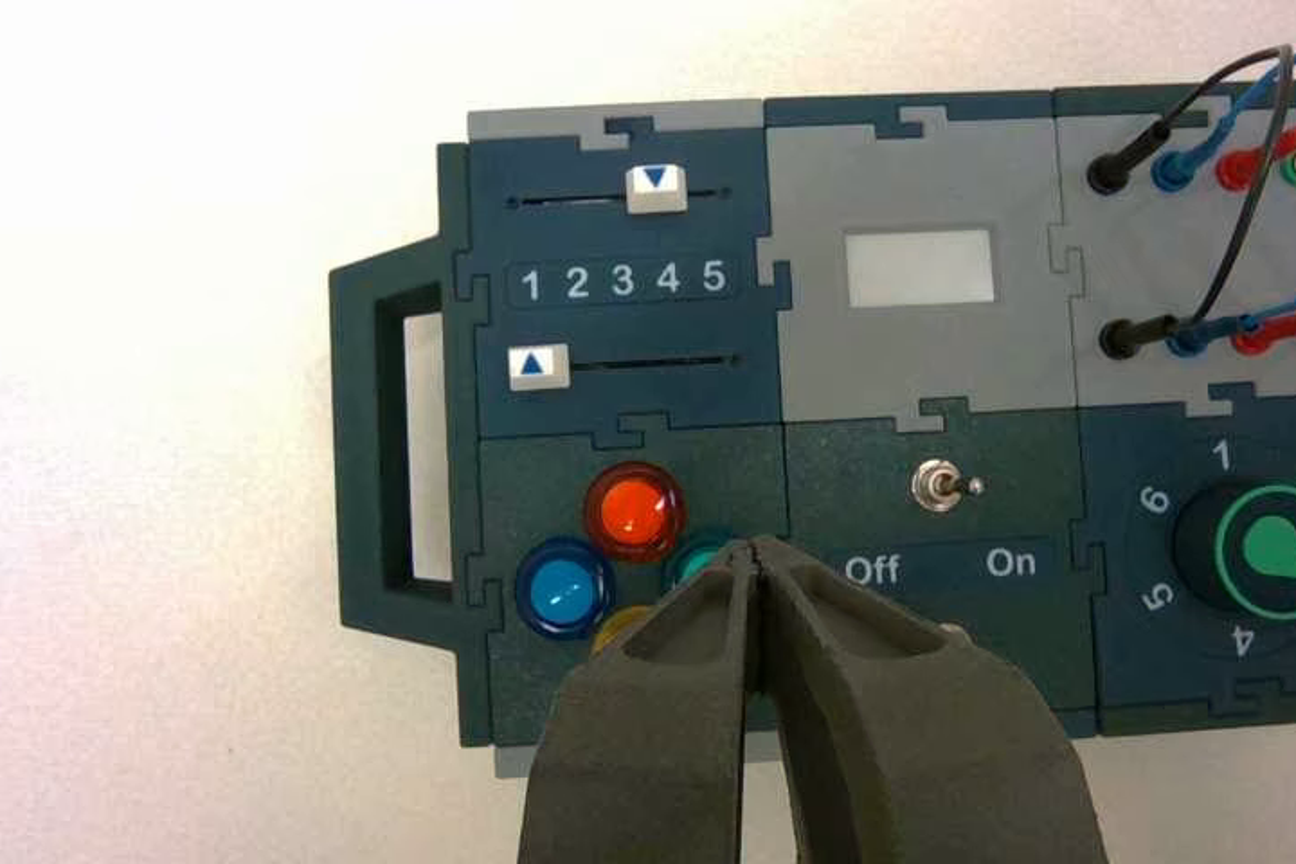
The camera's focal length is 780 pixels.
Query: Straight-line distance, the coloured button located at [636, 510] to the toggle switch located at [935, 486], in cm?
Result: Approx. 9.8 cm.
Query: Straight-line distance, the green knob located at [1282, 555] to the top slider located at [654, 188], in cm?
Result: Approx. 22.5 cm.
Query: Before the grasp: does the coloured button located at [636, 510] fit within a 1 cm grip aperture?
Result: No.
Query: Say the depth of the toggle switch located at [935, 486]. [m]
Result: Approx. 0.256 m.
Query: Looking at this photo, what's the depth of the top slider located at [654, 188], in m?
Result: Approx. 0.246 m.
